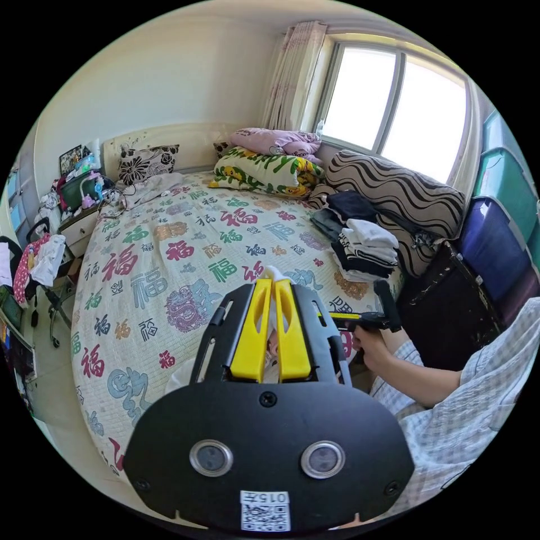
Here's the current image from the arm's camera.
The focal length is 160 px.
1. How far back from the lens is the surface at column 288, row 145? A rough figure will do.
roughly 141 cm
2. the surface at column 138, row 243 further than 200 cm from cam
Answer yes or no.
no
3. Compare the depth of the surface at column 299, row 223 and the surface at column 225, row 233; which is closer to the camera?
the surface at column 225, row 233
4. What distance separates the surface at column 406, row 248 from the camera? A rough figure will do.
roughly 113 cm
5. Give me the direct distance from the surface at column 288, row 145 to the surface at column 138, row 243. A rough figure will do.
roughly 176 cm
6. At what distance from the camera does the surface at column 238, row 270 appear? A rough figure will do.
roughly 87 cm
